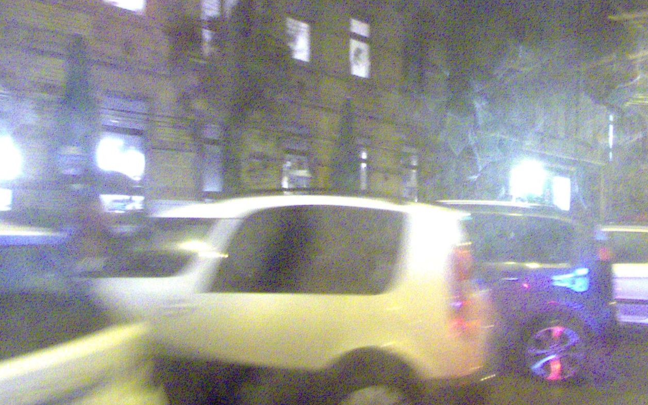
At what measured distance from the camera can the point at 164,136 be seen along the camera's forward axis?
1185cm

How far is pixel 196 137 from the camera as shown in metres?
12.3

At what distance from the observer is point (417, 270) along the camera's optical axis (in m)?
3.07

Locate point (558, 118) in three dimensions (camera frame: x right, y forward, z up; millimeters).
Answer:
(10798, 23710, 3715)

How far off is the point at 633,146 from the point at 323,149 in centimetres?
1935

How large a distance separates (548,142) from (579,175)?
9.89ft

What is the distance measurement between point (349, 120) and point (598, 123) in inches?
761

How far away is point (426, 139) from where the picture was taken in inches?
696

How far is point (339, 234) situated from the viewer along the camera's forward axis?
327 centimetres

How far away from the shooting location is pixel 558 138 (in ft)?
77.8

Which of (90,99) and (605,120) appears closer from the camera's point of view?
(90,99)

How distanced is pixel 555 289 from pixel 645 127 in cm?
3189

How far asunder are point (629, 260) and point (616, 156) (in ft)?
81.9

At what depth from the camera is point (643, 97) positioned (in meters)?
27.7

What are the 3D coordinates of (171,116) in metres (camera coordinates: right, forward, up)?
(-3.22, 10.93, 1.75)

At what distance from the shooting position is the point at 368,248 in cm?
318

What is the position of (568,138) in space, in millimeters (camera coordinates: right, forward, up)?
(11583, 24297, 2895)

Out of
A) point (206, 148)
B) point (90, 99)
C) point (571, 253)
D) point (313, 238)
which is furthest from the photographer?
point (206, 148)

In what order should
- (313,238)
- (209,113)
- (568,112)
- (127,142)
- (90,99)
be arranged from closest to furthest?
(313,238)
(209,113)
(90,99)
(127,142)
(568,112)

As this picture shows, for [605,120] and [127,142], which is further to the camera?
[605,120]

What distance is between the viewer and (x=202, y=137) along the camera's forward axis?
1246 cm

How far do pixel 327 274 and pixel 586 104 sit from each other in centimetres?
2607

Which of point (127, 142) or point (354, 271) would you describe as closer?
point (354, 271)
